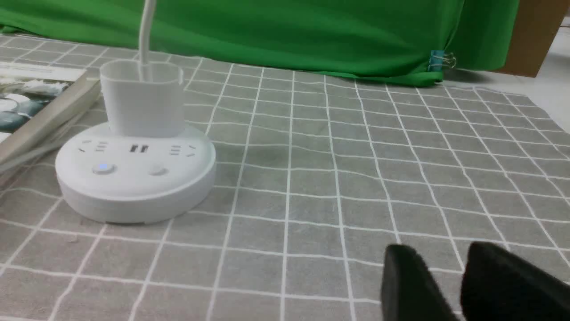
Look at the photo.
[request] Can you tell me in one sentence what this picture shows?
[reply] A white round-based object with a cup-shaped top stands on a grey surface with a white grid pattern, in front of a green cloth.
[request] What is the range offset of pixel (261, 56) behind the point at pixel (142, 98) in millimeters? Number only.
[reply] 299
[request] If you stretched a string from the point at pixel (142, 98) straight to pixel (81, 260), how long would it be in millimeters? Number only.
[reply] 146
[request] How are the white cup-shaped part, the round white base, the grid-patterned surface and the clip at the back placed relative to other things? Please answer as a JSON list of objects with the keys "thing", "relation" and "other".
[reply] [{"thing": "white cup-shaped part", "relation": "on", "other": "round white base"}, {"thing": "round white base", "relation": "on", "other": "grid-patterned surface"}, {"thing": "grid-patterned surface", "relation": "under", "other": "round white base"}, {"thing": "clip", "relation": "on", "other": "green cloth"}]
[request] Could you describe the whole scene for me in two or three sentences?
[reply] A grey surface with wavy white grid lines fills most of the view, with a white round-based object and its cup-shaped top standing on the left beside the edge of a framed or tray-like item. Green fabric hangs across the back, with a clip attached to it toward the right. The dark tips of the gripper show at the bottom right.
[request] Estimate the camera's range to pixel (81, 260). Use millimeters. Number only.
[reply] 296
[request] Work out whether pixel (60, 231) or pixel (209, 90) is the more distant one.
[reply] pixel (209, 90)
